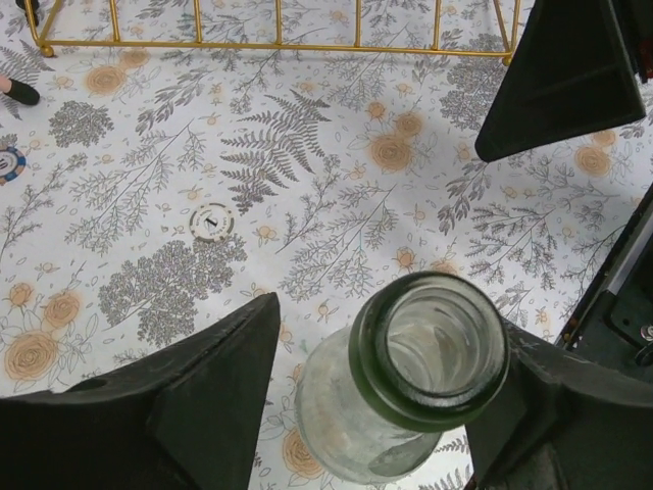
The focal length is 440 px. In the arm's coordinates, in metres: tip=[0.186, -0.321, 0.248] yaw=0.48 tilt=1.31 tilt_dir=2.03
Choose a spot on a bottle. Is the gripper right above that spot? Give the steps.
Bottle: pixel (391, 410)
Going straight down, the gripper lands at: (338, 390)
Offset right in the picture ≈ 0.003 m
Offset up in the picture ≈ -0.039 m
Picture right, in the arm's axes = (cos(yaw), sin(yaw)) = (cos(0.48), sin(0.48)) = (0.887, 0.462)
Picture up, in the arm's axes = (-sin(yaw), cos(yaw)) = (-0.462, 0.887)
Move = offset right × picture right + offset up × picture up = 0.003 × (0.887, 0.462) + (-0.039) × (-0.462, 0.887) = (0.021, -0.033) m
Target = tip + move = (0.186, -0.321) + (0.021, -0.033) = (0.207, -0.354) m
Length of the move = √(0.021² + (-0.033)²) = 0.039 m
Lined up (within 0.02 m)? 0.039 ≥ 0.02, so no
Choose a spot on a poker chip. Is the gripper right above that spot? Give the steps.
Poker chip: pixel (3, 163)
Going straight down, the gripper lands at: (338, 390)
Offset right in the picture ≈ -0.326 m
Offset up in the picture ≈ 0.199 m
Picture right, in the arm's axes = (cos(yaw), sin(yaw)) = (cos(0.48), sin(0.48)) = (0.887, 0.462)
Picture up, in the arm's axes = (-sin(yaw), cos(yaw)) = (-0.462, 0.887)
Move = offset right × picture right + offset up × picture up = -0.326 × (0.887, 0.462) + 0.199 × (-0.462, 0.887) = (-0.381, 0.026) m
Target = tip + move = (0.186, -0.321) + (-0.381, 0.026) = (-0.195, -0.295) m
Length of the move = √((-0.381)² + 0.026²) = 0.382 m
Lined up (within 0.02 m)? 0.382 ≥ 0.02, so no
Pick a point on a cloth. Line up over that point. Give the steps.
Cloth: pixel (318, 140)
Going straight down, the gripper lands at: (338, 390)
Offset right in the picture ≈ -0.029 m
Offset up in the picture ≈ 0.247 m
Picture right, in the arm's axes = (cos(yaw), sin(yaw)) = (cos(0.48), sin(0.48)) = (0.887, 0.462)
Picture up, in the arm's axes = (-sin(yaw), cos(yaw)) = (-0.462, 0.887)
Move = offset right × picture right + offset up × picture up = -0.029 × (0.887, 0.462) + 0.247 × (-0.462, 0.887) = (-0.140, 0.206) m
Target = tip + move = (0.186, -0.321) + (-0.140, 0.206) = (0.046, -0.115) m
Length of the move = √((-0.140)² + 0.206²) = 0.249 m
Lined up before moving (within 0.02 m)? 0.249 ≥ 0.02, so no
